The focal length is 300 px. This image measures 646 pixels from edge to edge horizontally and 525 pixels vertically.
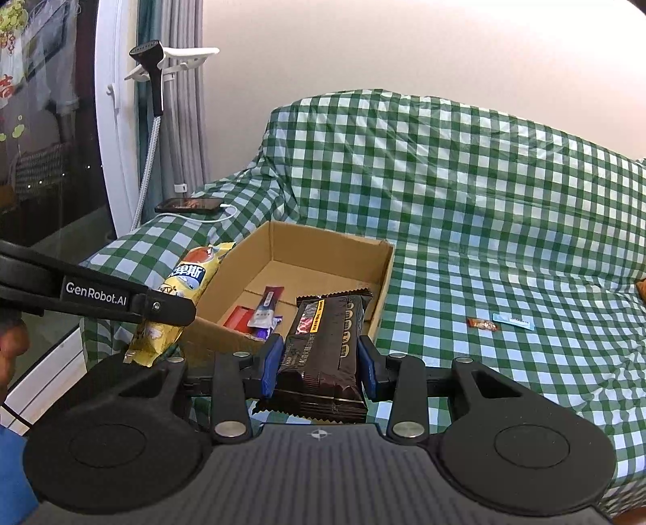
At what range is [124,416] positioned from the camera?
0.171 ft

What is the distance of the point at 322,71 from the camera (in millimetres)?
879

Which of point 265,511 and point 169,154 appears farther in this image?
point 169,154

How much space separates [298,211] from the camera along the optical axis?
91.6 centimetres

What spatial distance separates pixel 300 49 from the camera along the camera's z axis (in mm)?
854

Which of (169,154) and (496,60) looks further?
(169,154)

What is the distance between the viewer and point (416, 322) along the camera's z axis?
1.931 ft

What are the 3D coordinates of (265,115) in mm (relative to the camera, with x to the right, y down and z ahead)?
(-209, -584, 1026)

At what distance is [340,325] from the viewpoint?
14.6 cm

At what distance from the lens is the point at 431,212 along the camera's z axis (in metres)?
0.799

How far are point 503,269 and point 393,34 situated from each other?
2.666 ft

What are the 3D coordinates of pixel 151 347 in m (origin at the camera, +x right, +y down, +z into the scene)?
(-0.105, 0.049, 0.162)

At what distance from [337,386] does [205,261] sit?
149 millimetres

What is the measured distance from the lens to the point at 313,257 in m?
0.677

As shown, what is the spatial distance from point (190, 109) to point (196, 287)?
1112 millimetres

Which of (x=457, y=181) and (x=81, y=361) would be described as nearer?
(x=457, y=181)

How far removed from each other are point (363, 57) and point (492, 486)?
42.38 inches
